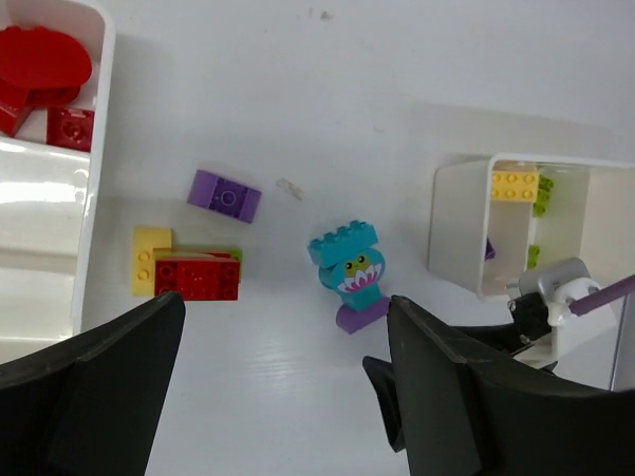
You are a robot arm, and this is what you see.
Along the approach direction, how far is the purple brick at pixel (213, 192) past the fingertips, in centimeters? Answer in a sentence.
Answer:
The approach-axis offset between the TCP and the purple brick at pixel (213, 192) is 19.1 centimeters.
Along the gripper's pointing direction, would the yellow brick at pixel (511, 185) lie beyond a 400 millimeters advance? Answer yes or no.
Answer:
no
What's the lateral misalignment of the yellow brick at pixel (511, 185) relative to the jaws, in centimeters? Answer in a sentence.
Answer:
The left/right displacement of the yellow brick at pixel (511, 185) relative to the tool tip is 23.0 centimeters to the right.
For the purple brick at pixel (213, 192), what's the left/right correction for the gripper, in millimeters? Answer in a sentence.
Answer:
The lateral move that lines the hand up with the purple brick at pixel (213, 192) is 68 millimeters to the left.
